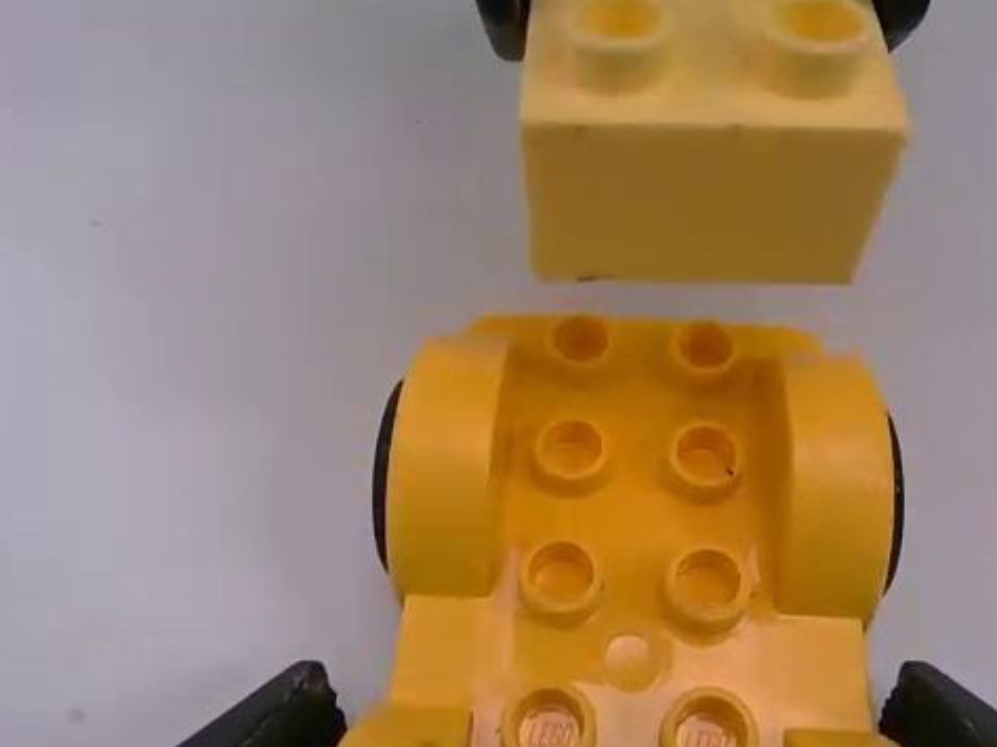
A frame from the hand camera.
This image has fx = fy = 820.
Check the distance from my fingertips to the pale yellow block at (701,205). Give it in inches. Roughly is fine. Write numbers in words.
Two inches

